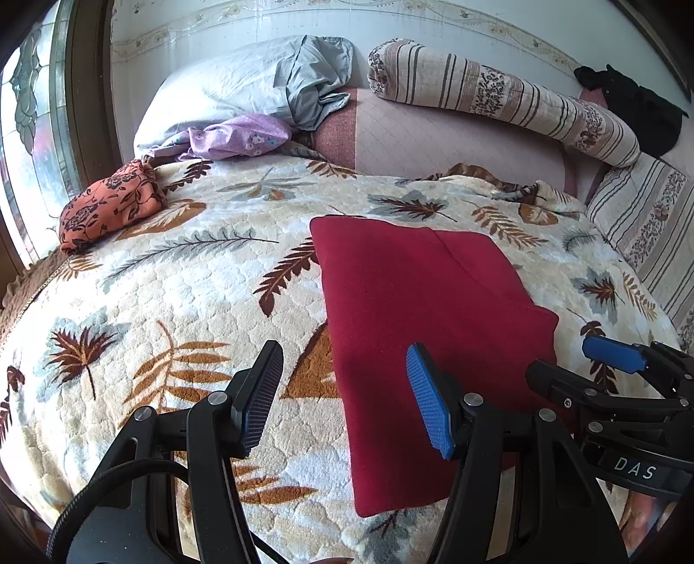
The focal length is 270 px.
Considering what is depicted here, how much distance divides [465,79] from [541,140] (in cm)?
35.2

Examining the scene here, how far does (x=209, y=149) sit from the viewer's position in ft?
1.418

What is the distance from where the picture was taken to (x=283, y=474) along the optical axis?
138 mm

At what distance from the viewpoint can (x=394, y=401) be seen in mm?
145

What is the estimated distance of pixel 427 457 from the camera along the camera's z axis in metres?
0.111

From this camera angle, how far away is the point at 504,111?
1.404ft

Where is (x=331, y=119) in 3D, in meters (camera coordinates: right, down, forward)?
(-0.027, -0.377, 0.529)

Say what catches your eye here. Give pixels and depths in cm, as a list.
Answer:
- leafy blanket (174, 278): 26.8 cm

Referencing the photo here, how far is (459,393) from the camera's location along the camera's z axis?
0.080 metres

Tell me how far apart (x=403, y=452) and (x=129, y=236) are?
45.3 centimetres

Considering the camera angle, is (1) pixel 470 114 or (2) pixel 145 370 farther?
(1) pixel 470 114

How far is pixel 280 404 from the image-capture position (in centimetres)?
17.9

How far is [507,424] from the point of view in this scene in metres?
0.064

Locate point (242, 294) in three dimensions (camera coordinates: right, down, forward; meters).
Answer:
(-0.104, 0.010, 0.261)

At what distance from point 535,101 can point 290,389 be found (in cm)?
68.6

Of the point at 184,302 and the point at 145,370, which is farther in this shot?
the point at 184,302

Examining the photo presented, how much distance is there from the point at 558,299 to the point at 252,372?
412mm

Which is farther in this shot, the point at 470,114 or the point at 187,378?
the point at 470,114
